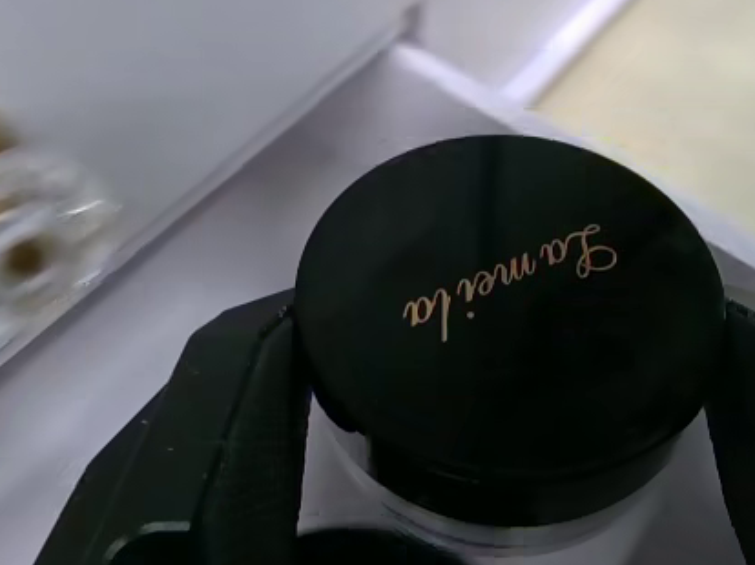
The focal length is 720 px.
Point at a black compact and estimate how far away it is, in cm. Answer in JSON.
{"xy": [509, 305], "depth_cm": 8.0}
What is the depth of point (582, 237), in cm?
8.6
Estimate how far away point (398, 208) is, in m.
0.089
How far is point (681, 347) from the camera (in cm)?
7.7
